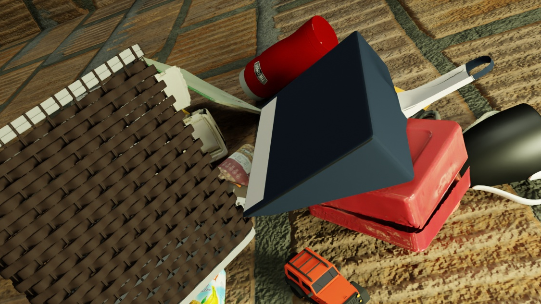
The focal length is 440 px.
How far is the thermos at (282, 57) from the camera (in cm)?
88.0
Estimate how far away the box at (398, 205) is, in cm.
50.8
